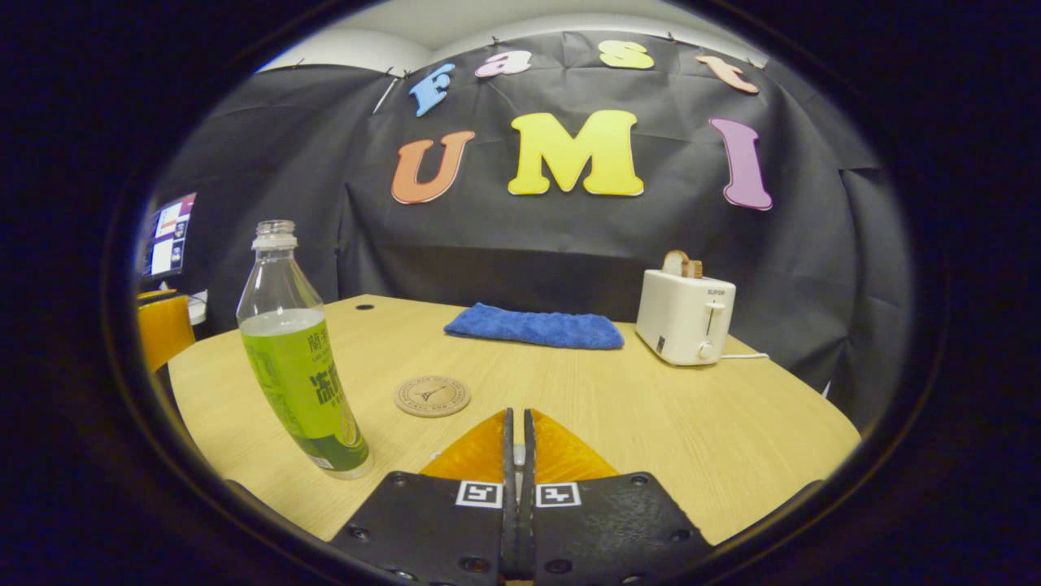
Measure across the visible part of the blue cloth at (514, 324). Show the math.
Physical span ≈ 35.2 cm
Edge pixels: (455, 319), (621, 335)
Span in the image = √((621 − 455)² + (335 − 319)²) = 167 px
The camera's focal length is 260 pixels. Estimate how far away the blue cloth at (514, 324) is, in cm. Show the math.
Depth = focal length × physical span ÷ span in the image = 260 × 35.2 ÷ 167 = 54.8 cm
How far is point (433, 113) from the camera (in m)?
0.729
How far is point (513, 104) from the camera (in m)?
0.628
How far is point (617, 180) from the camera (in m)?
0.565
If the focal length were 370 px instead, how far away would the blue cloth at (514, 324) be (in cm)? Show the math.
Depth = focal length × physical span ÷ span in the image = 370 × 35.2 ÷ 167 = 78.0 cm
